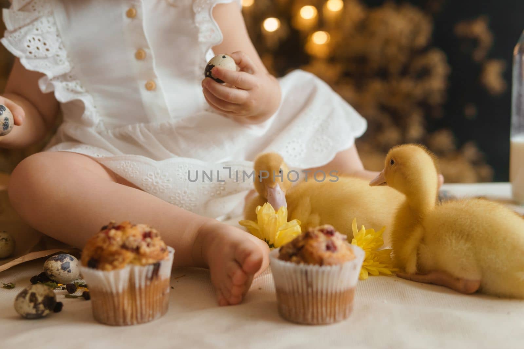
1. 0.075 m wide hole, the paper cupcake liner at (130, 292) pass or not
yes
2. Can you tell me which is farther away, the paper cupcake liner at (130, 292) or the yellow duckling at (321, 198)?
the yellow duckling
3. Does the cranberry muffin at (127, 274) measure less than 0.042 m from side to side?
no
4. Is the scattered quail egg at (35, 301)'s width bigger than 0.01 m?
yes
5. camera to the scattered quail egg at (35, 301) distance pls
0.529 m
